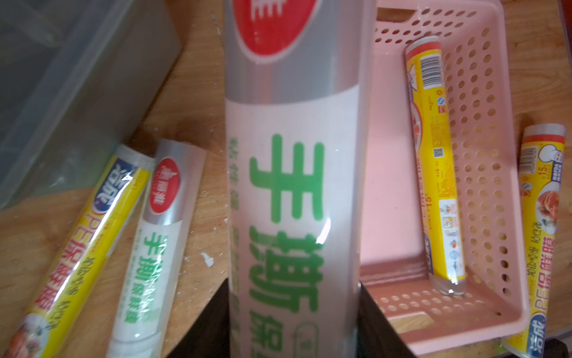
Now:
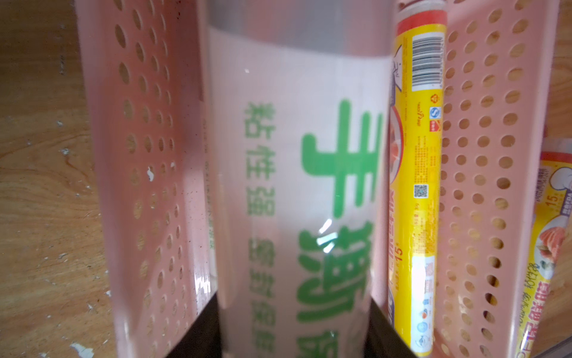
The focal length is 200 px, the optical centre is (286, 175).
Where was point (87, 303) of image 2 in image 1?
[213, 225]
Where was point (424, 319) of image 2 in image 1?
[454, 248]
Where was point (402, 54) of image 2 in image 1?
[414, 69]
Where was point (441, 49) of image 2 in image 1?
[439, 63]
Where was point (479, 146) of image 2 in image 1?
[476, 120]
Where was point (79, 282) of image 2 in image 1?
[210, 211]
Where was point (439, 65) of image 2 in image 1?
[439, 72]
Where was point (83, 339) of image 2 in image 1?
[209, 250]
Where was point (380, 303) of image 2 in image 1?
[416, 254]
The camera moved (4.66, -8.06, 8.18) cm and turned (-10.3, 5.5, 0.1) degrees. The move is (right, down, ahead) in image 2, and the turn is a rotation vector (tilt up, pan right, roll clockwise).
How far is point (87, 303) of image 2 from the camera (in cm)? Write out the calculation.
Match in image 1: (213, 225)
Lens distortion: small, but non-square pixels can throw off triangulation
Estimated depth ≈ 15.9 cm
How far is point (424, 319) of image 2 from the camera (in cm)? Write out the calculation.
Match in image 1: (454, 248)
Lens distortion: small, but non-square pixels can throw off triangulation
Estimated depth ≈ 17.7 cm
